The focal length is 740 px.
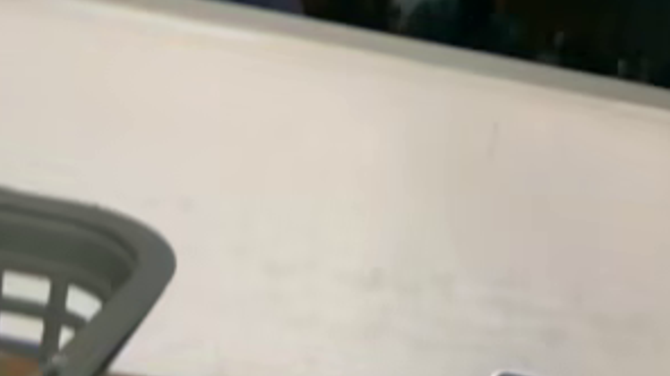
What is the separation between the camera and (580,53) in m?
0.71

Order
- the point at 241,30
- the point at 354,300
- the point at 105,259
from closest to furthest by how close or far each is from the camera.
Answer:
the point at 105,259 → the point at 241,30 → the point at 354,300

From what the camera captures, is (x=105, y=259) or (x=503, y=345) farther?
(x=503, y=345)

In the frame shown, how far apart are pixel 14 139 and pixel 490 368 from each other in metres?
0.52

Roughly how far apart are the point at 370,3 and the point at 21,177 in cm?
37.2

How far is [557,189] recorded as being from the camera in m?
0.71

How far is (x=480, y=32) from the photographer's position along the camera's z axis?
2.305 ft

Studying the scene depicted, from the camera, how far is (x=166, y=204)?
0.72m

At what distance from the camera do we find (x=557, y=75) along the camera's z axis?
2.301ft

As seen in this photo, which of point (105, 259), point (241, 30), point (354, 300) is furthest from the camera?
point (354, 300)

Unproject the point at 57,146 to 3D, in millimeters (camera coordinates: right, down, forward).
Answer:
(-260, -40, 705)

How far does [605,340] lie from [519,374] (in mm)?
110

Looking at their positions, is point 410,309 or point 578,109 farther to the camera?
point 410,309

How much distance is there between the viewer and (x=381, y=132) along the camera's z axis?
69.6 cm

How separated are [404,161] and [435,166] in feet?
0.10

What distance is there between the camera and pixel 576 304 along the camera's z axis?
73.9cm

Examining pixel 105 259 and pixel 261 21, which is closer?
pixel 105 259

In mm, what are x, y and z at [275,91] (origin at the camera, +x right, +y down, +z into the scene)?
(-55, -90, 689)

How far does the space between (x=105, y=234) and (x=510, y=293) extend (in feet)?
1.53

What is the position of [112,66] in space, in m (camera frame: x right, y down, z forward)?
(-0.204, -0.112, 0.685)

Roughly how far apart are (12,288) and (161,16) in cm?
34.5

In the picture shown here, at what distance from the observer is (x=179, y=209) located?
719 millimetres

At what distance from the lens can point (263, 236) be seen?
72.5 centimetres
